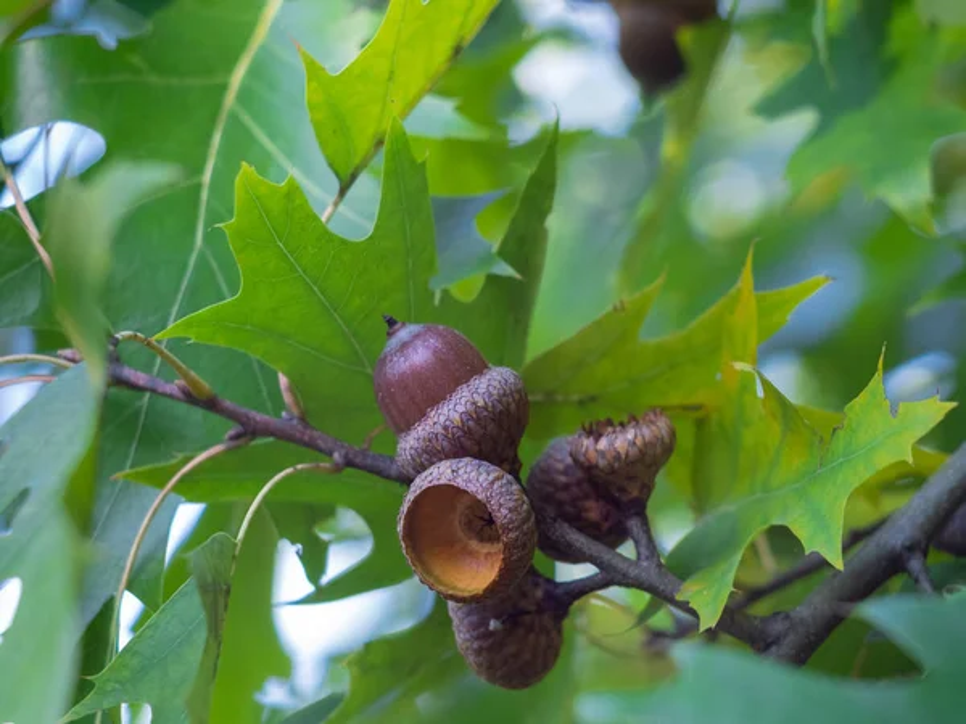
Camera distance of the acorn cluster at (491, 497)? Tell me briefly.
Seen from the camera, the acorn cluster at (491, 497) lies at a depth of 214 mm.

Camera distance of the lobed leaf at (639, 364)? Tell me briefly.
Seen from the camera, the lobed leaf at (639, 364) lies at a depth of 259 mm.

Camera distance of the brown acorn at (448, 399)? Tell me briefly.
Seen from the camera, the brown acorn at (448, 399) lies at a depth of 228 mm.

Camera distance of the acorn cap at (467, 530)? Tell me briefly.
Seen from the camera, the acorn cap at (467, 530) lies at a depth of 223 mm.

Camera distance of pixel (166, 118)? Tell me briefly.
Seen from the camera, pixel (166, 118) lies at a depth of 286 mm.

